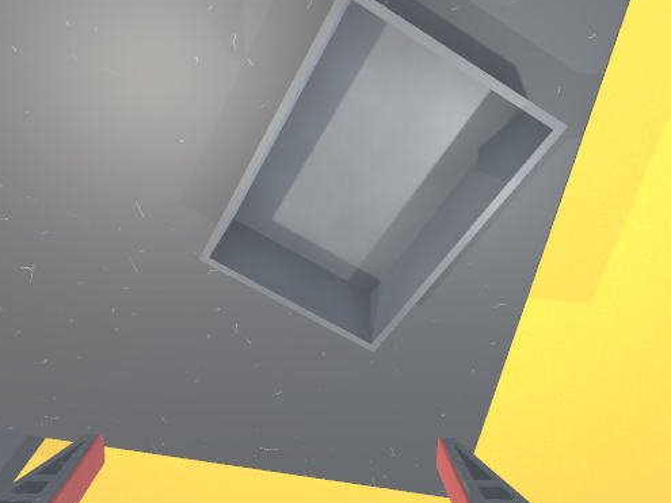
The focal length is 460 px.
[INFO] the bin located at (374, 172) z distance from camera: 36 cm
[INFO] depth difference (the point at (133, 277) farther than the point at (124, 98)): 8 cm
[INFO] the point at (643, 431) distance from lens: 152 cm
[INFO] the point at (393, 96) depth (from camera): 33 cm
[INFO] spatial distance the bin located at (374, 172) to the point at (174, 309): 23 cm
[INFO] lens-to-point at (174, 309) distance: 44 cm
[INFO] straight-line distance the point at (124, 98) to the point at (643, 431): 176 cm
